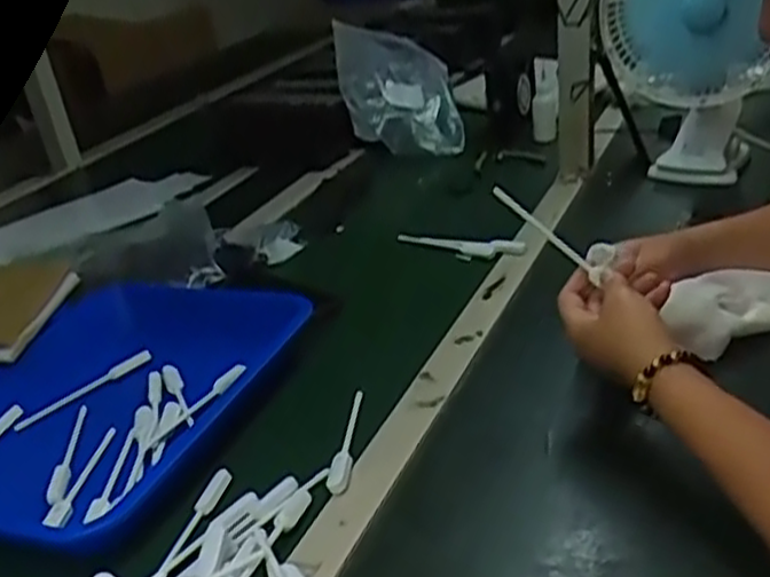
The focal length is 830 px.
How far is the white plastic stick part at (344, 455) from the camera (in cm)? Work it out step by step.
Opposite edges: (362, 391), (333, 495)
Physical span ≈ 8.8 cm
Apparent span = sqrt((362 - 333)^2 + (495 - 391)^2) = 108 px
Distance = focal length * physical span / apparent span = 830 * 8.8 / 108 = 67.6 cm
